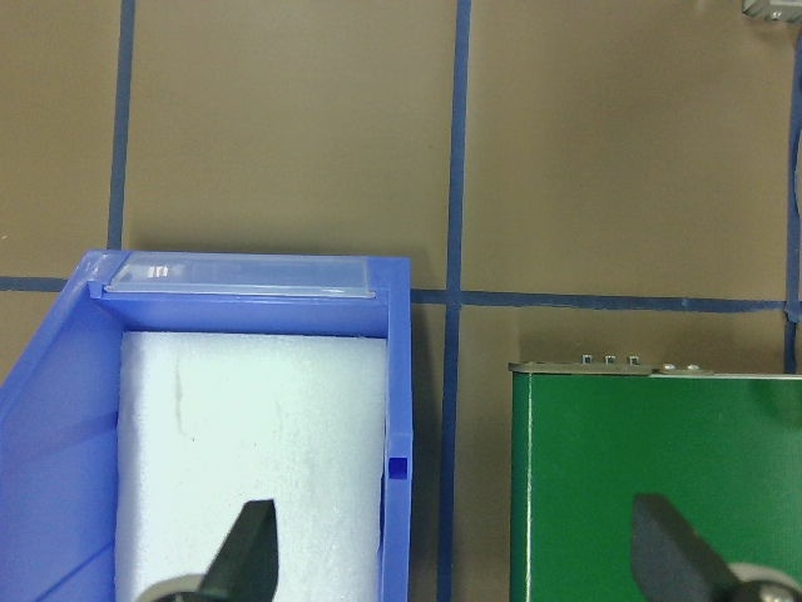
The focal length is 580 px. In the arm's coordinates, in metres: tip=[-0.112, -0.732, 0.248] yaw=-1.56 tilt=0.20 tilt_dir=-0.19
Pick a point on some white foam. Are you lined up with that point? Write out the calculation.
White foam: pixel (232, 419)
Spot straight below the gripper: (412, 413)
Offset right in the image ≈ -0.117 m
Offset up in the image ≈ 0.002 m
Image right, in the arm's axes = (cos(yaw), sin(yaw)) = (cos(-1.56), sin(-1.56)) = (0.011, -1.000)
Image up, in the arm's axes = (-sin(yaw), cos(yaw)) = (1.000, 0.011)
Move = offset right * image right + offset up * image up = -0.117 * (0.011, -1.000) + 0.002 * (1.000, 0.011) = (0.001, 0.117) m
Goal = tip + move = (-0.112, -0.732) + (0.001, 0.117) = (-0.111, -0.615) m
Distance to move = sqrt(0.001^2 + 0.117^2) = 0.117 m
Lined up (within 0.02 m)? 0.117 >= 0.02, so no
